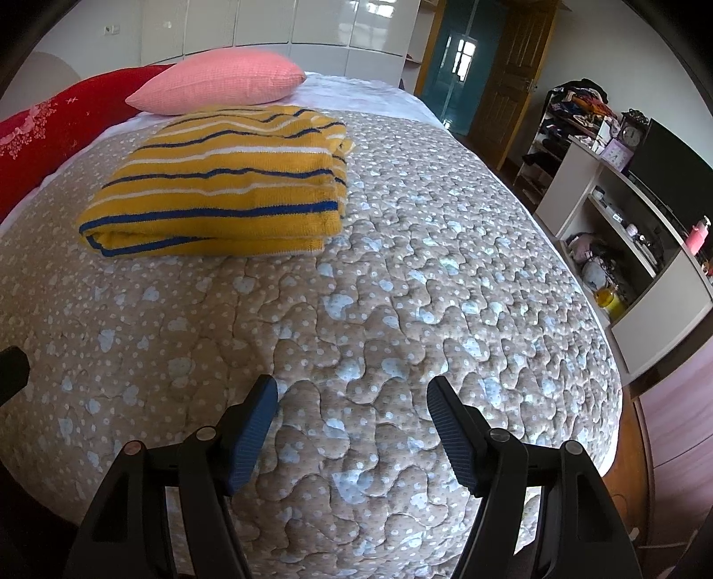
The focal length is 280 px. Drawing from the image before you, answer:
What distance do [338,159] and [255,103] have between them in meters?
0.488

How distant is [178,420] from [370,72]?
7.511ft

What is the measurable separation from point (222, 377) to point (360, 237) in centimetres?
14.5

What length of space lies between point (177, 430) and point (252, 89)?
25.05 inches

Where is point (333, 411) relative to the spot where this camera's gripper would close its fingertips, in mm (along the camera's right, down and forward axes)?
(-11, 14, 1)

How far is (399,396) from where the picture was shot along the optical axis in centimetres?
14.0

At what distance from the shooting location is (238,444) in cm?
6.8

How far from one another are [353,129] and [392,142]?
0.078 meters

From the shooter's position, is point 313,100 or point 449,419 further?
point 313,100

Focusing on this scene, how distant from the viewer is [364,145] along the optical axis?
355 millimetres

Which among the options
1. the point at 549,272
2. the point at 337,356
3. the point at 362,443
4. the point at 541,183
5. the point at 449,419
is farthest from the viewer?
the point at 541,183

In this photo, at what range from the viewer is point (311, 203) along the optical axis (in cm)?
16.3

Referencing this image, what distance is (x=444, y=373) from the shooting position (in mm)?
152

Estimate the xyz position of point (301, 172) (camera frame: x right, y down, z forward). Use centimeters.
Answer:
(-3.8, -9.9, 17.9)

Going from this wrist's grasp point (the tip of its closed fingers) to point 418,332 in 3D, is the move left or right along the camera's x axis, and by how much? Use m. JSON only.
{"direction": "right", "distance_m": 0.039}

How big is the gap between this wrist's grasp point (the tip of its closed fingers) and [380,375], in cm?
2.2

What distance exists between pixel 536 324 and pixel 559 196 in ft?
5.292

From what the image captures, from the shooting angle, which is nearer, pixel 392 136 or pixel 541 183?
pixel 392 136

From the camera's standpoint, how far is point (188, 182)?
0.157m

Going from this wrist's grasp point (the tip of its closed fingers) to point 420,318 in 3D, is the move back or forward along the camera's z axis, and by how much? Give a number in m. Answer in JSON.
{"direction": "forward", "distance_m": 0.045}

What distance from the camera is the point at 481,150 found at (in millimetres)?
2291

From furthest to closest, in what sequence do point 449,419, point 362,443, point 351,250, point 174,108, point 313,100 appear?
point 313,100, point 174,108, point 351,250, point 362,443, point 449,419

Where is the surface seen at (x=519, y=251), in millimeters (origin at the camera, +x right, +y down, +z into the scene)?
(182, -62, 257)

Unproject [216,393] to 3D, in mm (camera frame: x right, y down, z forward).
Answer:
(-70, 44, 124)

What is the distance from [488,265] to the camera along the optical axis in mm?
227

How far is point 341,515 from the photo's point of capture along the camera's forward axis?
0.101 meters

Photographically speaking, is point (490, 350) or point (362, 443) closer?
point (362, 443)
